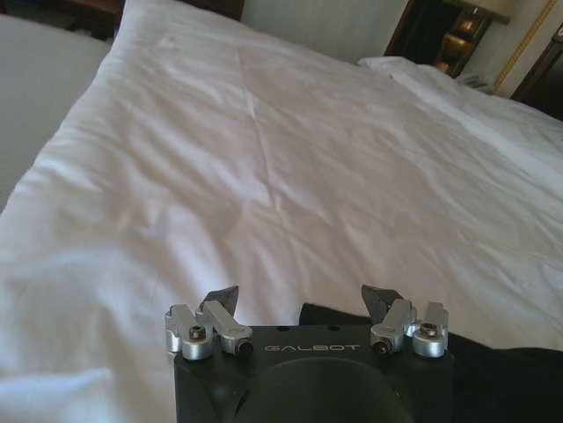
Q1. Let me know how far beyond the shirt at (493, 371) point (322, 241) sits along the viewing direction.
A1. about 97 mm

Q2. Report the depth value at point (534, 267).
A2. about 582 mm

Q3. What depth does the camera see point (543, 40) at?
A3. about 2009 mm

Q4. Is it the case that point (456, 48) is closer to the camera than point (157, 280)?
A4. no

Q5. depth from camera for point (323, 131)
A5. about 742 mm

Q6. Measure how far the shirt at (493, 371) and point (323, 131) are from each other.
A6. about 539 mm

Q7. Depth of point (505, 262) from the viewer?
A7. about 572 mm

